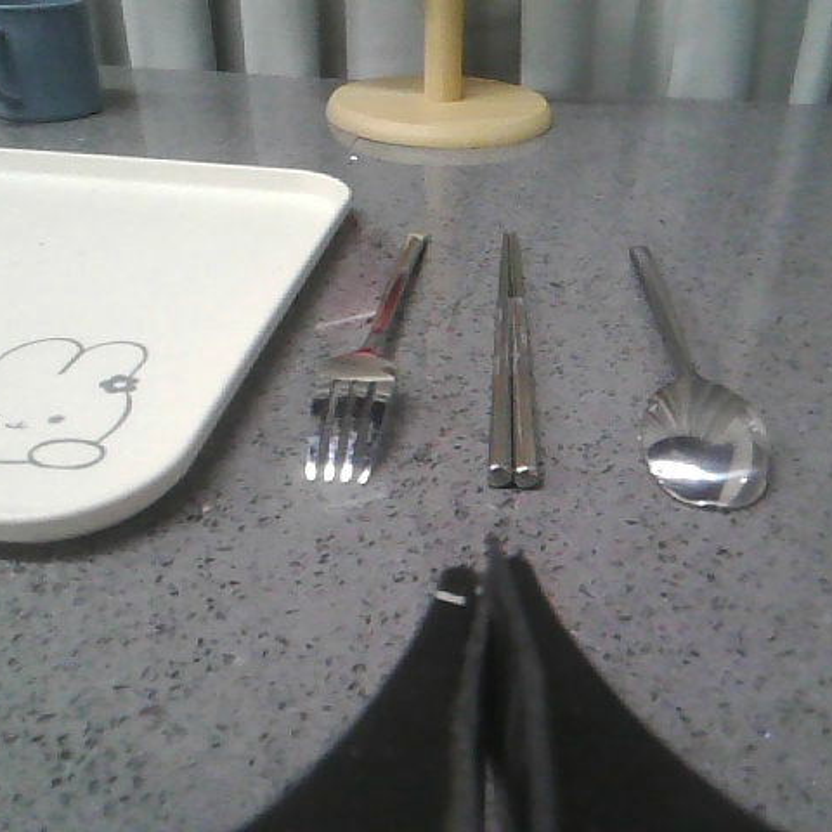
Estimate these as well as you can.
1. If the spoon at (697,406) swapped spots with whatever lies at the centre of the frame, would the spoon at (697,406) head right or left?
left
2. If the silver fork at (357,373) were moved slightly rightward in the frame, would it get farther from the spoon at (697,406) in the image?
no
